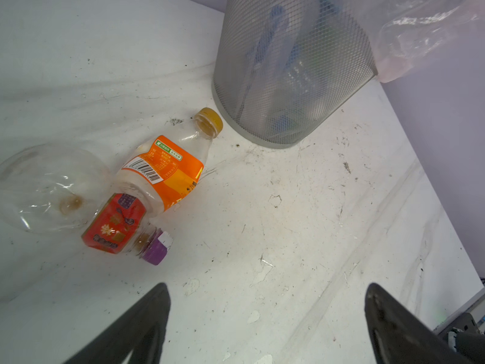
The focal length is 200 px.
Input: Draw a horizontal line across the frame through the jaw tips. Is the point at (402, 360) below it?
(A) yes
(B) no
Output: (A)
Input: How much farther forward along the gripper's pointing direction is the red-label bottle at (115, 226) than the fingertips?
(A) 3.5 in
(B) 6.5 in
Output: (A)
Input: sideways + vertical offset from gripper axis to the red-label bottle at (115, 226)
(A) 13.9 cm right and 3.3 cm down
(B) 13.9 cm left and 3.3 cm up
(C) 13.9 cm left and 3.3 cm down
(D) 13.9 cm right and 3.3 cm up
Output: (C)
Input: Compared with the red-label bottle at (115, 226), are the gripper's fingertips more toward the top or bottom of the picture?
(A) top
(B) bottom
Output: (B)
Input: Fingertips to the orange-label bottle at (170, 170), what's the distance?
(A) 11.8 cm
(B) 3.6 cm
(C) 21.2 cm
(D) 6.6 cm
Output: (C)
